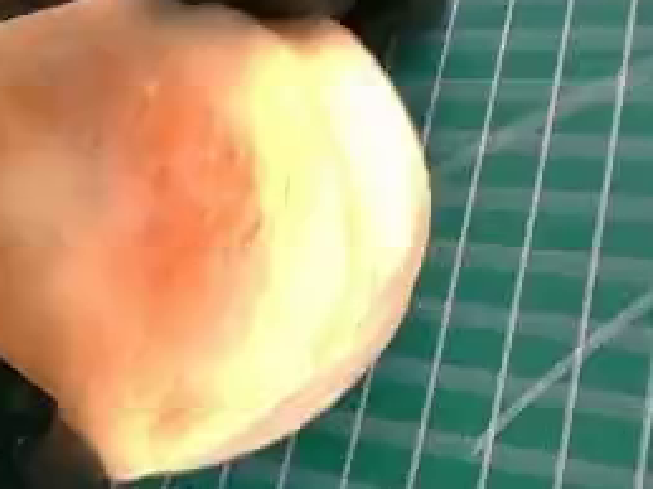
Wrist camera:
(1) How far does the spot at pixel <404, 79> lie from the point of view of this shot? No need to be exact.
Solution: 0.17 m
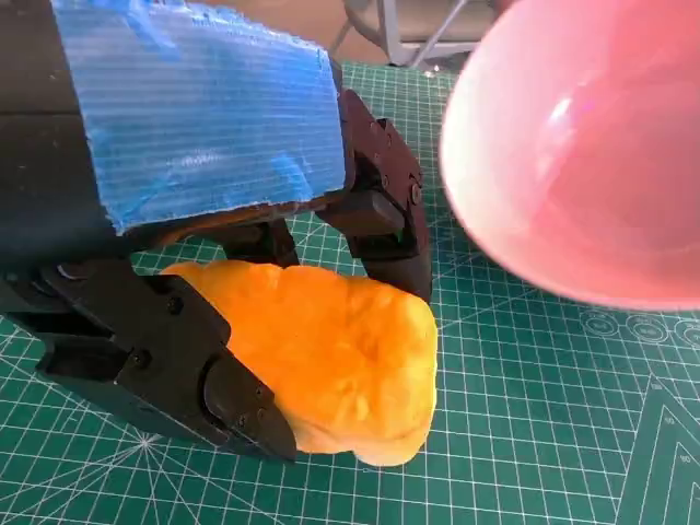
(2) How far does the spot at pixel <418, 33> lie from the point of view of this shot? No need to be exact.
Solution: 0.99 m
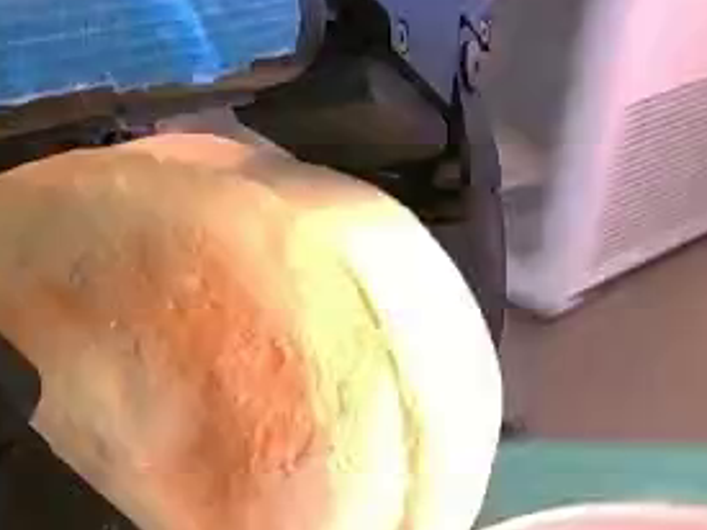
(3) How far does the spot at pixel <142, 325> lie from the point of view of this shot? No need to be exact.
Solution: 0.12 m
